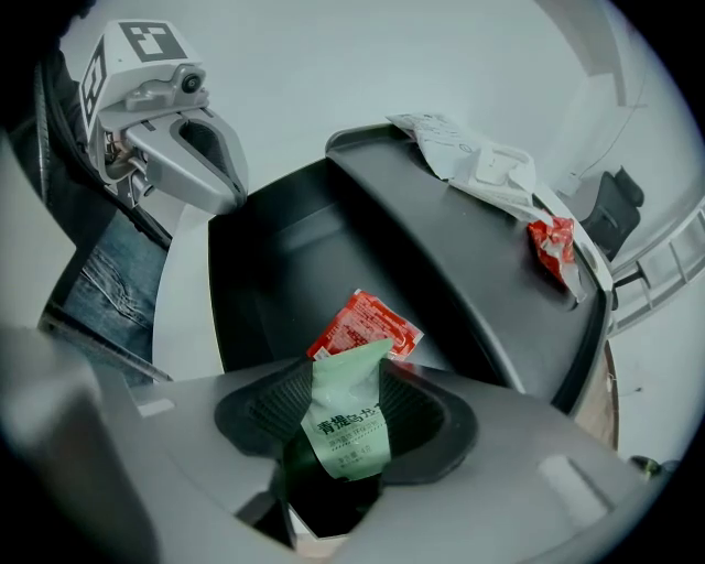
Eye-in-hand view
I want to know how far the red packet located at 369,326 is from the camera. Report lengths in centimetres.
11.6
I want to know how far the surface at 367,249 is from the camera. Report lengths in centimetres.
15.6
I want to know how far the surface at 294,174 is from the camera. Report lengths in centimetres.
13.1
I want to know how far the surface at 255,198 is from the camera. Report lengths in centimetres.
13.1
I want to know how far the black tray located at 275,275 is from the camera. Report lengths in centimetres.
15.5
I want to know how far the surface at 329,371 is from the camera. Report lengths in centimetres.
11.1
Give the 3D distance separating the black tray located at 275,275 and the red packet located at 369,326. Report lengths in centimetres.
10.1
